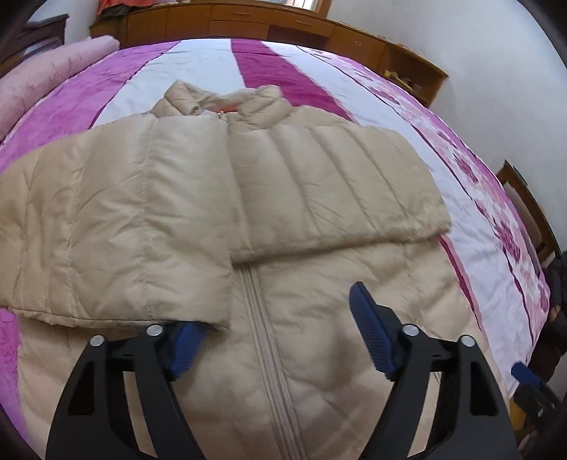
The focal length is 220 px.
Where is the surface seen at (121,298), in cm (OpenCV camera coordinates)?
(-7.1, 2.9, 7.5)

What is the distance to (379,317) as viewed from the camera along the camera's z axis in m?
0.081

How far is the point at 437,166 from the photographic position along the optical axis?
33.9cm

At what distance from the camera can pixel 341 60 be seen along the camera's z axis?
0.923 meters

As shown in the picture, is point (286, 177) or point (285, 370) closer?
point (285, 370)

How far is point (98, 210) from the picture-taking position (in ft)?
0.271

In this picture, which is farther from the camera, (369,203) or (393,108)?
(393,108)

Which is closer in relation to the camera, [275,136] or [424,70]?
[275,136]

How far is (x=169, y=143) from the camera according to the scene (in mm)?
116

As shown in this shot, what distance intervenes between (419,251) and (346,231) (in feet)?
0.292

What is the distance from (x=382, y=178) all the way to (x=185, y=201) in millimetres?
178

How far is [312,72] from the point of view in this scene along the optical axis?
1.706 feet

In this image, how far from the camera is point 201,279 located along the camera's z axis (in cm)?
9.8

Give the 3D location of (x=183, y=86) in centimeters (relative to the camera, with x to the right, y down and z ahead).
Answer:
(-13.5, -20.0, 22.9)

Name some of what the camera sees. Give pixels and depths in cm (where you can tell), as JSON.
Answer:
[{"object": "rolled pink blanket", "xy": [52, 74]}, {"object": "beige puffer jacket", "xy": [312, 367], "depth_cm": 11.0}, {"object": "wooden chair", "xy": [528, 208]}]

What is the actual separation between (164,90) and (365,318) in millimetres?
456

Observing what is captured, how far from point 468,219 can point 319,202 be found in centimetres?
30.6

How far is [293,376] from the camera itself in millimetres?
106
